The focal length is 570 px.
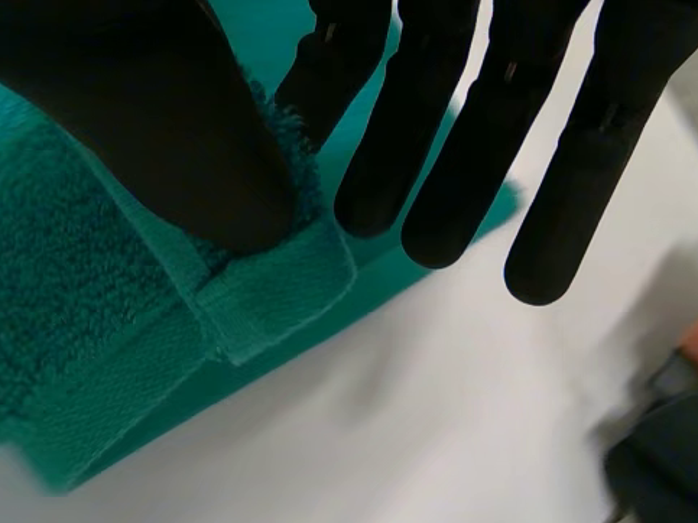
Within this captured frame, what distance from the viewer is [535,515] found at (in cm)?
22.6

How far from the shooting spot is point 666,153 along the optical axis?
0.477m

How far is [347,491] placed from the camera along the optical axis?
0.620ft

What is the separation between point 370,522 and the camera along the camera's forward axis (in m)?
0.189

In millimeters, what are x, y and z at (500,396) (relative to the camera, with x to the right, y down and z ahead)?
(66, 59, 243)

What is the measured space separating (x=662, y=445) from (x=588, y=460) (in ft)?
0.105

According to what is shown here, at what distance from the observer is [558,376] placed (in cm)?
26.7

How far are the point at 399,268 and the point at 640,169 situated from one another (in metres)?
0.283

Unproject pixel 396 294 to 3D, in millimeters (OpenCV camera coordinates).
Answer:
(20, 13, 234)

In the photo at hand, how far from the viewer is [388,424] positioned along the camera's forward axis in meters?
0.208

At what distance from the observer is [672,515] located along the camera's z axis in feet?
0.748

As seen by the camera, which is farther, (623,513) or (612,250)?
(612,250)

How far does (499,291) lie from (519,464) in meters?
0.081

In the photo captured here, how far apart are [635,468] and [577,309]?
84mm

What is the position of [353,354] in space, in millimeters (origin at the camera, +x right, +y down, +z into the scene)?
(2, 35, 215)

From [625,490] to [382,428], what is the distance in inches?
4.89

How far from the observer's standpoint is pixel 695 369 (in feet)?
0.848

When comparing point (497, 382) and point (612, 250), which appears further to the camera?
point (612, 250)

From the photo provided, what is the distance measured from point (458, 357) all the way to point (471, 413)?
2.4cm

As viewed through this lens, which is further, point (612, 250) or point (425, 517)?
point (612, 250)

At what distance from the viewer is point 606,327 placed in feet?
0.993
